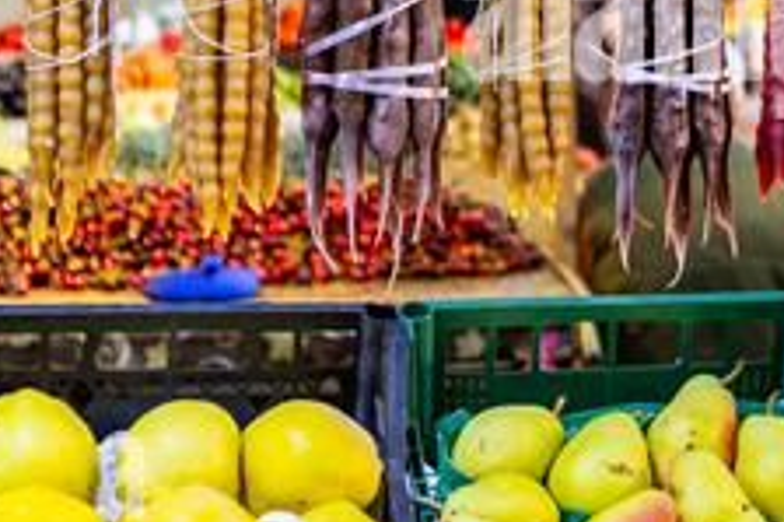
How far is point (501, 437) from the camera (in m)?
2.070
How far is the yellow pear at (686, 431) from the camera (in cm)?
211.3
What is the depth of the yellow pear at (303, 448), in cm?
201.2
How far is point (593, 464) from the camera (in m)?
2.031
